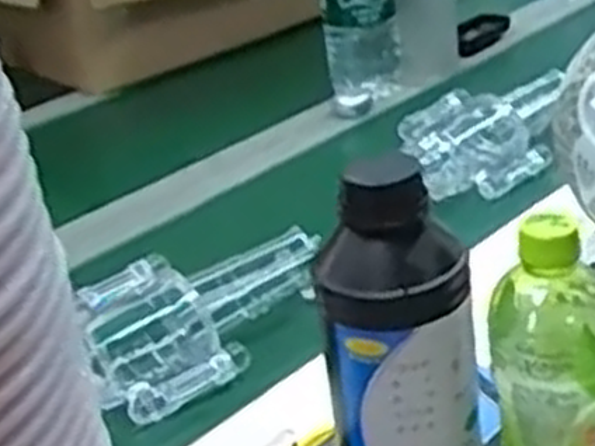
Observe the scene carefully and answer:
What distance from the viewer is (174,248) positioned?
110.3 cm

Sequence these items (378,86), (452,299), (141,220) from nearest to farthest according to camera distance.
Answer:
1. (452,299)
2. (141,220)
3. (378,86)

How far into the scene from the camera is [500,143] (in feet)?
3.578

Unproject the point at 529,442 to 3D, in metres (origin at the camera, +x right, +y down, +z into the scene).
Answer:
(0.120, 0.114, 0.549)

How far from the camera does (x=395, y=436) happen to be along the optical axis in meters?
0.596

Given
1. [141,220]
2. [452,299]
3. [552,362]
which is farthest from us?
[141,220]

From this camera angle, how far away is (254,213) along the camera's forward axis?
3.797ft

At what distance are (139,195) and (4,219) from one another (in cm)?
81.0

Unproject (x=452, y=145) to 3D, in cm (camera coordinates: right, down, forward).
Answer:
(15.2, -7.6, 104.3)

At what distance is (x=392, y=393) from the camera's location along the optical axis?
58.2cm

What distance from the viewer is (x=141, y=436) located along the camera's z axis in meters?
0.791

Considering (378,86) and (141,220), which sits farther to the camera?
(378,86)

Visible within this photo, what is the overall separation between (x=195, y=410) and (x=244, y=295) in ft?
0.358

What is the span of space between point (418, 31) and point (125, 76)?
17.89 inches

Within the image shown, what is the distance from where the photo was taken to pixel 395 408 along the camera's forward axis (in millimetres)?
587

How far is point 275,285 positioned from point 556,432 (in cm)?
37.0

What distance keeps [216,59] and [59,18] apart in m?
0.238

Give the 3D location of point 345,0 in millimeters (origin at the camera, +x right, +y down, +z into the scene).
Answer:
(56, -254, 1229)

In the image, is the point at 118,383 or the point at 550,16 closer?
the point at 118,383

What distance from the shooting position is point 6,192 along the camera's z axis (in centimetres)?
35.1

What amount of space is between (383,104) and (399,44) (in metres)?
0.075

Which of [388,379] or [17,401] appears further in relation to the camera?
[388,379]

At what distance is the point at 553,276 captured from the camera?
532mm
